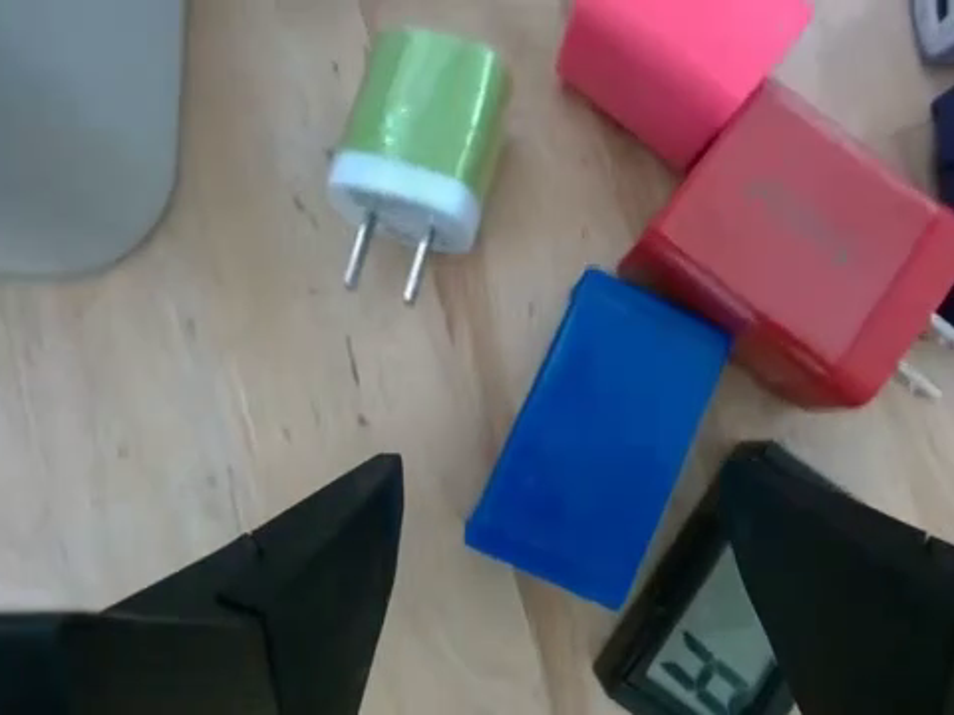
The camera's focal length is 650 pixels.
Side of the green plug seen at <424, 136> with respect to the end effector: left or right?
left
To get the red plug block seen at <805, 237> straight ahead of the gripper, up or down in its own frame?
up
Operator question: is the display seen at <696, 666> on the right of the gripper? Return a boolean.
True
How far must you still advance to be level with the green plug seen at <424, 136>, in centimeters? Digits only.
3.1
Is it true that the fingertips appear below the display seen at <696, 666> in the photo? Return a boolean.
False
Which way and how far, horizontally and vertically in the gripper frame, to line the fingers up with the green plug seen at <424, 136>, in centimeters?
left: 2.5, then up: 5.4
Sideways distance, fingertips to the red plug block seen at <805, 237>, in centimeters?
right: 4.9
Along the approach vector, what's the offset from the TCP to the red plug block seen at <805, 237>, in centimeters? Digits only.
3.0
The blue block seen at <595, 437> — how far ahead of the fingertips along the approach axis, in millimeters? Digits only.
21
